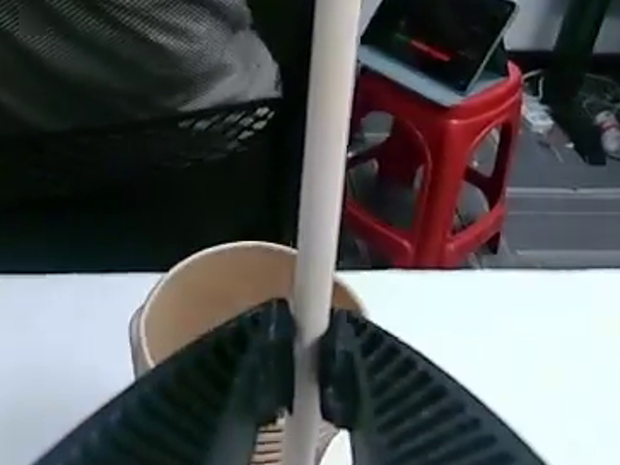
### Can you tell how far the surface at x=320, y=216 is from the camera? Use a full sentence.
The distance from the camera to the surface at x=320, y=216 is 5.1 in.

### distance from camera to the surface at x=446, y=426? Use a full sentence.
From where the picture was taken, the surface at x=446, y=426 is about 3.9 in away.

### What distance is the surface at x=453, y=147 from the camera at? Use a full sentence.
The estimated depth of the surface at x=453, y=147 from the camera is 52.3 in.

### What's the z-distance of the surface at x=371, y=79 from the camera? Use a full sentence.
The camera's distance to the surface at x=371, y=79 comes out to 53.9 in.

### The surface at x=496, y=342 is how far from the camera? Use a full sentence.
The camera is separated from the surface at x=496, y=342 by 19.3 in.

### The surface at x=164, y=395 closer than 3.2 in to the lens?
No

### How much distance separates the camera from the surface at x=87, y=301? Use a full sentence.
The distance between the lens and the surface at x=87, y=301 is 19.2 in.

